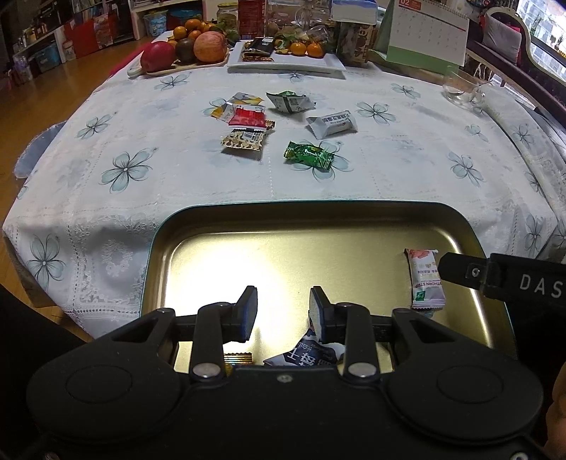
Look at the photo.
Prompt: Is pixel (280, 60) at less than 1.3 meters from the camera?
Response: Yes.

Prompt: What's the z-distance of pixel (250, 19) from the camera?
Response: 0.543 meters.

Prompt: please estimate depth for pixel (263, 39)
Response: 0.551 meters.

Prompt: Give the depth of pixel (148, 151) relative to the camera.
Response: 0.314 meters.

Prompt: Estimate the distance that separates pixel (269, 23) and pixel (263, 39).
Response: 0.095 meters.

